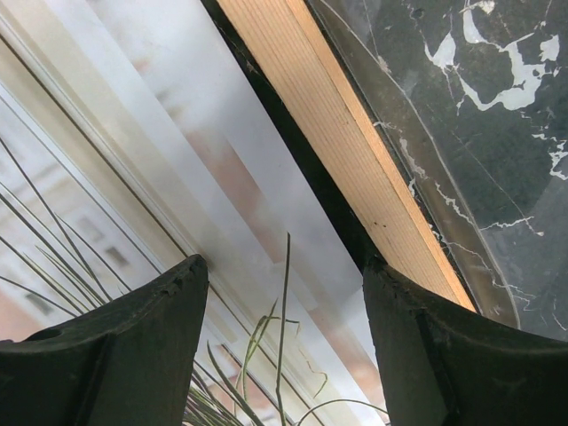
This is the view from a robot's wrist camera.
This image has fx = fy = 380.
### What's the distance from my viewpoint to the surface at [266, 313]?
A. 16.2 cm
B. 34.7 cm
A

### What's the camera's distance to the surface at [394, 346]?
A. 10.6 cm
B. 5.5 cm
C. 2.9 cm
A

### Distance, the surface at [266, 313] to the surface at [352, 398]?
A. 6.8 cm
B. 11.7 cm
A

